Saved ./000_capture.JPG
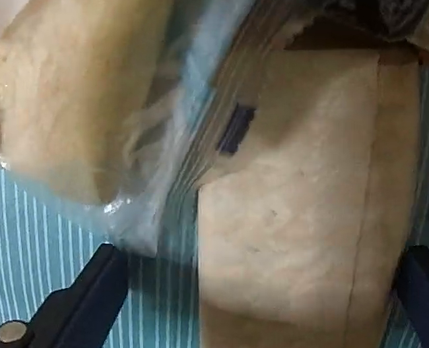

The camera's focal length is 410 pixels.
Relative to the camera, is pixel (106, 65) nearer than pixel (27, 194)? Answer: Yes
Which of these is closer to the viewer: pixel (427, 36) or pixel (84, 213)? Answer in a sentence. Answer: Pretty sure it's pixel (427, 36).
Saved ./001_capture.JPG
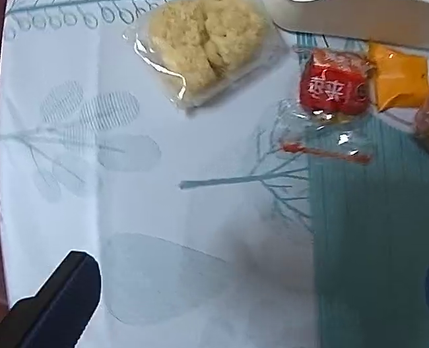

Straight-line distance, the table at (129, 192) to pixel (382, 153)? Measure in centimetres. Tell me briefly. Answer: Roughly 17.8 cm in a straight line.
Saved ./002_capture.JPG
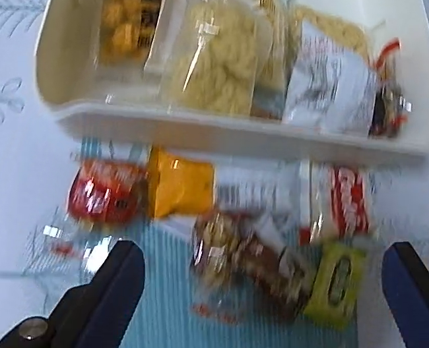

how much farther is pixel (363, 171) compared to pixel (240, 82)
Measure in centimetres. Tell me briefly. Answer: 8.5 cm behind.
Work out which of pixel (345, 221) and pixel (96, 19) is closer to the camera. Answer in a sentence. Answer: That's pixel (96, 19).
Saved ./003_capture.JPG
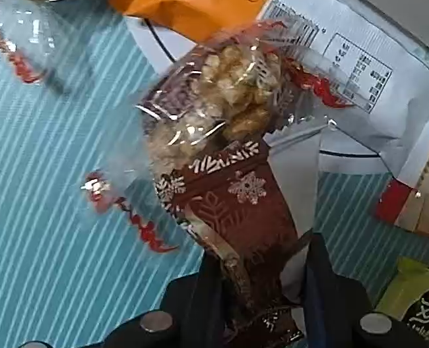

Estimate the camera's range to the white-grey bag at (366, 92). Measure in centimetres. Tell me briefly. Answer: Maybe 12.2 cm.
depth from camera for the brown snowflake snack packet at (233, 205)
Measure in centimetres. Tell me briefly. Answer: 10.2 cm.
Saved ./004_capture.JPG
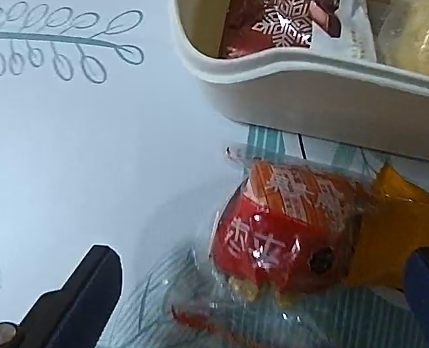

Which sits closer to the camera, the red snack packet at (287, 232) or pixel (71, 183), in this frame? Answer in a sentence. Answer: The red snack packet at (287, 232) is nearer.
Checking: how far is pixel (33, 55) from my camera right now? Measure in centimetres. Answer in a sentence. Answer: It's 16.5 cm away.
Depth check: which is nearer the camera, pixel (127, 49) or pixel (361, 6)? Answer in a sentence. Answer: That would be pixel (361, 6).
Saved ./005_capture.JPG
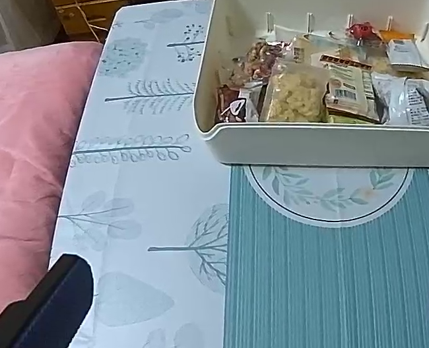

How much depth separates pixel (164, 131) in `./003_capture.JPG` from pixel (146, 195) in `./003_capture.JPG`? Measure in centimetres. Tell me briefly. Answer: Close to 3.1 cm.
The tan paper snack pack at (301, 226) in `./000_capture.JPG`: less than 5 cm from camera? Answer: No
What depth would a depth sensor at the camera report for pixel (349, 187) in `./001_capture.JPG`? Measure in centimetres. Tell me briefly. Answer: 26.9 cm.
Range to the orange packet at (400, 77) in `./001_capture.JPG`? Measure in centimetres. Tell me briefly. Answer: Approximately 26.4 cm.
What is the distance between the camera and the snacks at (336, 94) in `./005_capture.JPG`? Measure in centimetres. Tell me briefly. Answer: Approximately 42.4 cm.
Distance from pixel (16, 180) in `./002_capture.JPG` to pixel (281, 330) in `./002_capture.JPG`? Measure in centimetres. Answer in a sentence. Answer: The distance is about 23.4 cm.
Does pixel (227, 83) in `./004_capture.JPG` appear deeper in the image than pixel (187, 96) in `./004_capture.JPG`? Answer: No
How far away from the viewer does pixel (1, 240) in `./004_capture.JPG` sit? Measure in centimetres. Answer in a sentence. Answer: That's 15.5 cm.
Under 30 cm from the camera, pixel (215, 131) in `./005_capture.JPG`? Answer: No
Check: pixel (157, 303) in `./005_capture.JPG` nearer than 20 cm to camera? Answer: No
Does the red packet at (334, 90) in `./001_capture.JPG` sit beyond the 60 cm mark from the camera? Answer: No
